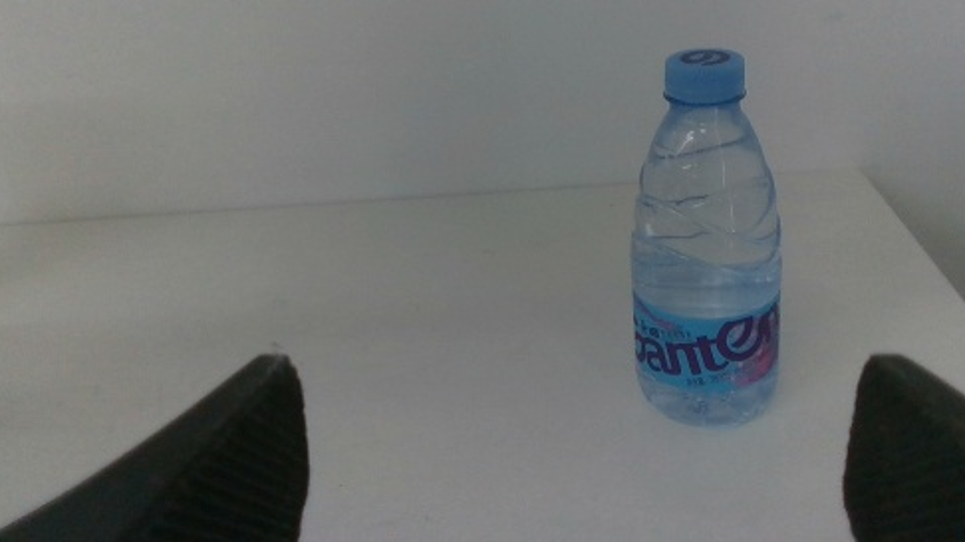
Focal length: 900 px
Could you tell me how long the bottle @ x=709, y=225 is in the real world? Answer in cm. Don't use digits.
Seventeen centimetres.
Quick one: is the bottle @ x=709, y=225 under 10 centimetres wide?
Yes.
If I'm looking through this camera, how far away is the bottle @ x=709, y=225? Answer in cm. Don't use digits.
Thirty-seven centimetres.
